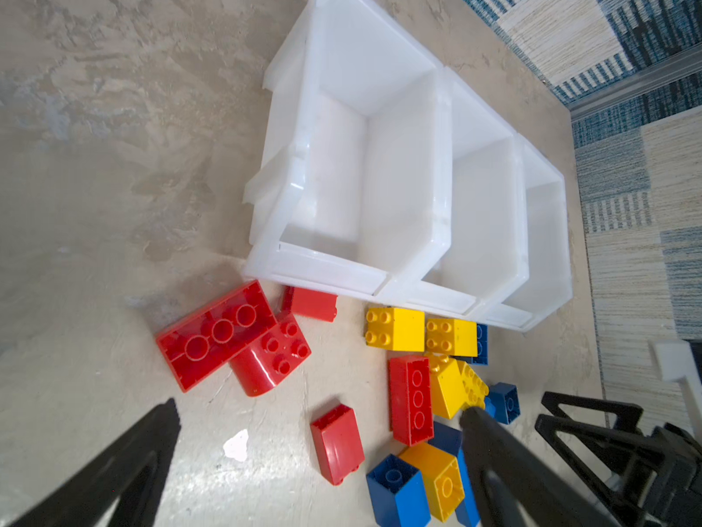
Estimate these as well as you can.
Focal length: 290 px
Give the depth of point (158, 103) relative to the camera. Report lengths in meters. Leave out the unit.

0.17

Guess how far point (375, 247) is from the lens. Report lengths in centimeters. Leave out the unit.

24

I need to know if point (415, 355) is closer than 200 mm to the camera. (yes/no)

no

